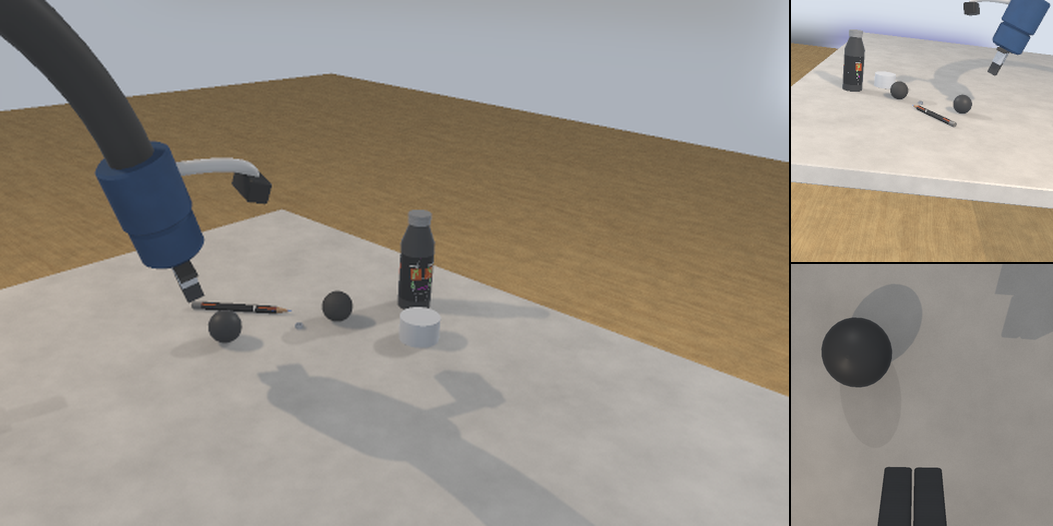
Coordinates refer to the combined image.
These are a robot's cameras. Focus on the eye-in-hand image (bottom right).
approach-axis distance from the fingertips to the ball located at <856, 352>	6.2 cm
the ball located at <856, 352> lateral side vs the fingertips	left
